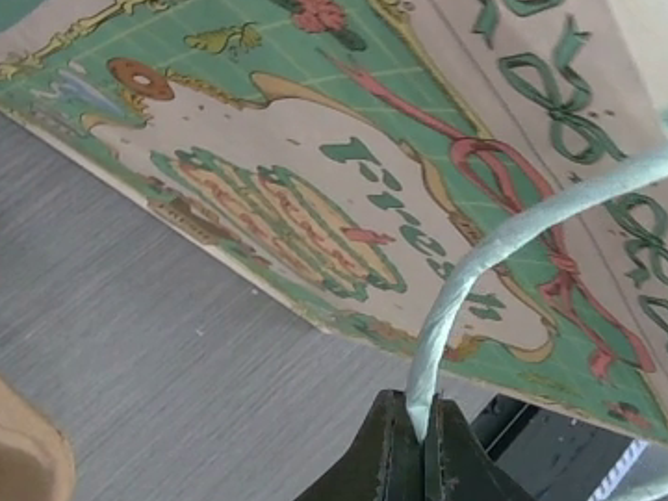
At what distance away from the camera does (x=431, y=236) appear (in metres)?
0.205

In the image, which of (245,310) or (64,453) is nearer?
(64,453)

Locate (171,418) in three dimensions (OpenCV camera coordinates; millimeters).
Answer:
(-79, 83, 366)

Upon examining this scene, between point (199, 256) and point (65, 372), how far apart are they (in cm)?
7.9

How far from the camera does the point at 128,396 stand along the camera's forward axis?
13.93 inches

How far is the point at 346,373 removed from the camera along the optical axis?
419mm

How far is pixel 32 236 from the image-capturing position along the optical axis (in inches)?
12.87

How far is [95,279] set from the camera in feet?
1.121

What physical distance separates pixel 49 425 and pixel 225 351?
0.335 feet

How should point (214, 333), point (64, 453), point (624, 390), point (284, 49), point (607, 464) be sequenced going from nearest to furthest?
point (284, 49) → point (624, 390) → point (64, 453) → point (214, 333) → point (607, 464)

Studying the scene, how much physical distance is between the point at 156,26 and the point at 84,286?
0.179 metres

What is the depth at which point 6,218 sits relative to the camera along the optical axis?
0.321 metres

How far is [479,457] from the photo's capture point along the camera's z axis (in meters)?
0.100

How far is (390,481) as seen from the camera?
0.093m

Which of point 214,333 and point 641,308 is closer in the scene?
point 641,308

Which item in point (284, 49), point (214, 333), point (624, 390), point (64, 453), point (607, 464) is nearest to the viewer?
point (284, 49)

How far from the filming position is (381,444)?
108mm

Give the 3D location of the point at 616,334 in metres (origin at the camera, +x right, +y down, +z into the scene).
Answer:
(0.075, 0.022, 0.185)

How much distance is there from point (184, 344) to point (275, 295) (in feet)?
0.165

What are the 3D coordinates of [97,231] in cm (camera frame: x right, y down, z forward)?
(-10.3, -0.8, 34.0)

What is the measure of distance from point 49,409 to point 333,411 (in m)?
0.150

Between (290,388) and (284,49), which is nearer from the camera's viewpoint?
(284,49)

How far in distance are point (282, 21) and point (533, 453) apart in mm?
436
